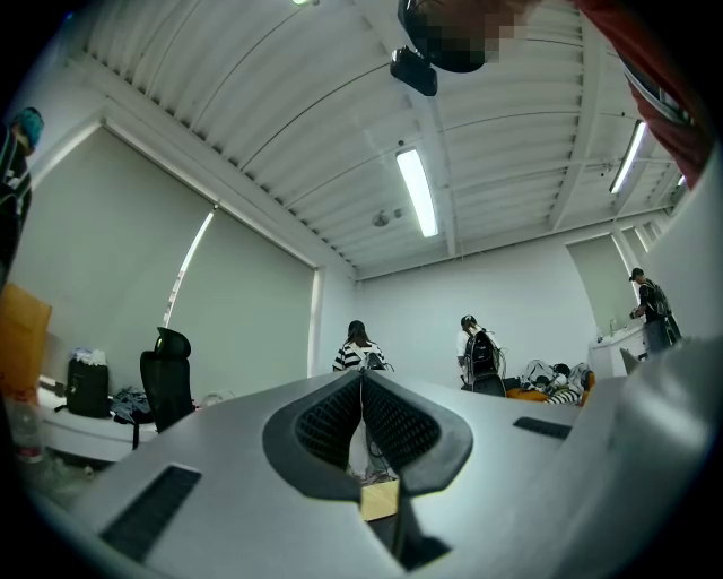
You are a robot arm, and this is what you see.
Query: How much distance separates the camera from pixel (374, 170), in meters?
Result: 1.73
Query: How much is the distance from pixel (348, 305) to pixel (357, 132), in meters?
Result: 2.76
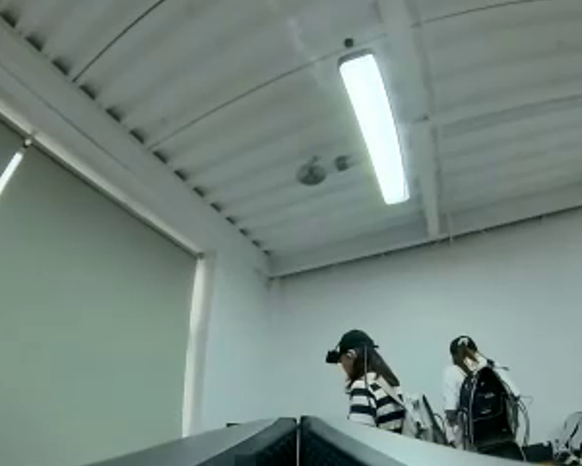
Query: How much distance separates the camera from pixel (210, 416), in meters?
Result: 2.28
Query: How much is the distance from pixel (480, 338) to pixel (53, 123), in meters?
Result: 4.12
